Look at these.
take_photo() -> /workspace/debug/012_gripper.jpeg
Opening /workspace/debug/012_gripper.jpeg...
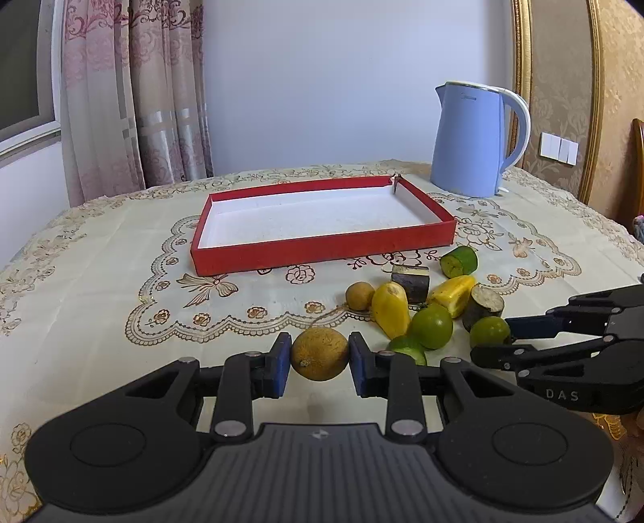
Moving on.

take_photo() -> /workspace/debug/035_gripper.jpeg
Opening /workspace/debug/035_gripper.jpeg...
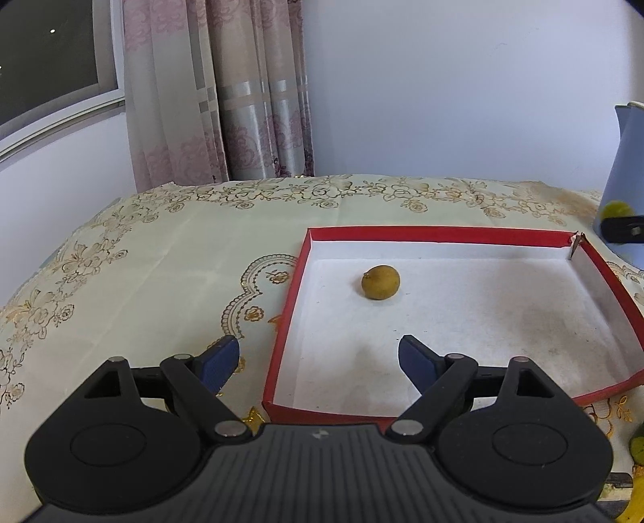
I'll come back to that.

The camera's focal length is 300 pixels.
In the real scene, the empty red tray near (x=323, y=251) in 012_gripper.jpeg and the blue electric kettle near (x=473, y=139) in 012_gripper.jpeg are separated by forty-one centimetres, point to point.
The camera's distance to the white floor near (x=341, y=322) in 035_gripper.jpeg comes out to twenty-three centimetres.
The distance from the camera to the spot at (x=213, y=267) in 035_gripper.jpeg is thirty-one centimetres.
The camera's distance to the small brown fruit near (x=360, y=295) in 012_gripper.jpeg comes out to twenty-six centimetres.
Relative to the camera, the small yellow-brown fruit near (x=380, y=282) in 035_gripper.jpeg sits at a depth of twenty-four centimetres.
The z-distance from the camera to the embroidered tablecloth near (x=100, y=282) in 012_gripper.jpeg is thirty centimetres.
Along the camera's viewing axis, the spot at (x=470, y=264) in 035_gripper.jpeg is twenty-eight centimetres out.
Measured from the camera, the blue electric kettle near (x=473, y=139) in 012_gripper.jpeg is forty-nine centimetres away.
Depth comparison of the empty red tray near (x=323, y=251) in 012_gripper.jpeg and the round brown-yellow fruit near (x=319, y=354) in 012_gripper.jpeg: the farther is the empty red tray.
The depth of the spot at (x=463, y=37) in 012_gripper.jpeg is seventy-seven centimetres.
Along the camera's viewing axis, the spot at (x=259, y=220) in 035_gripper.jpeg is thirty-eight centimetres out.
